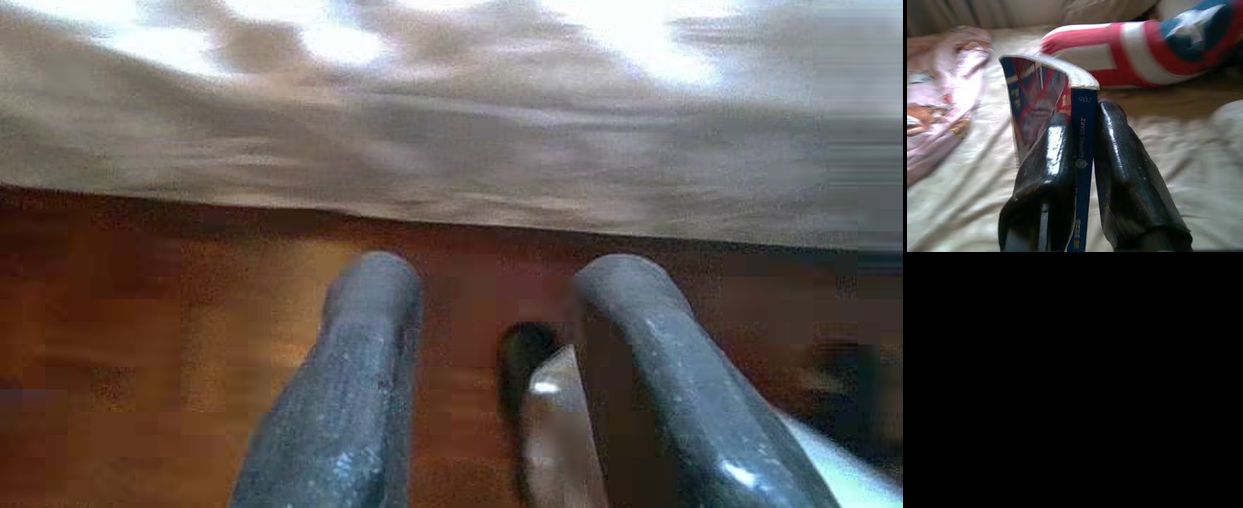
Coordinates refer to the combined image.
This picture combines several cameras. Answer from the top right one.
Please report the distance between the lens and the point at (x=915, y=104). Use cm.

74.6 centimeters

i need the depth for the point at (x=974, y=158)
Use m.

0.565 meters

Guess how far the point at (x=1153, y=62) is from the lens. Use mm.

612 millimeters

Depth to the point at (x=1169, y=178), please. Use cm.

46.7 centimeters

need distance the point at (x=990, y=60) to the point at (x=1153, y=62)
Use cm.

75.6 centimeters

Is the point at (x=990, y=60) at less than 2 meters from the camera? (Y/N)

Y

